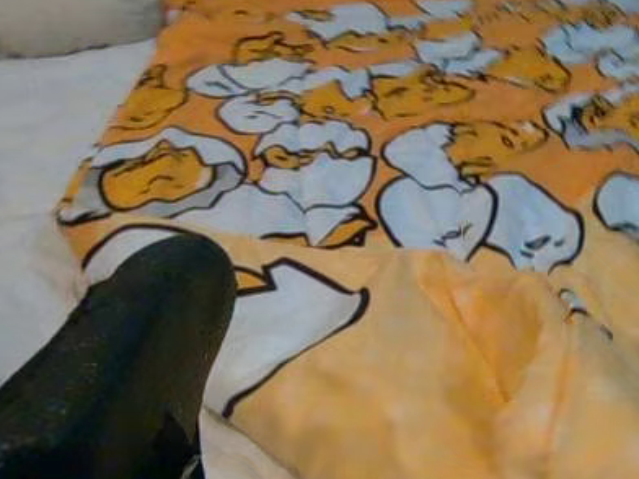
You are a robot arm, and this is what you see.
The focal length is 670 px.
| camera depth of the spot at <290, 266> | 454mm. |
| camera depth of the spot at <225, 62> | 889mm. |
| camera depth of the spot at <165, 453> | 78mm. |
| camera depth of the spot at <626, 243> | 465mm. |
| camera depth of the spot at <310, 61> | 876mm. |
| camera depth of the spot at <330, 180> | 598mm. |
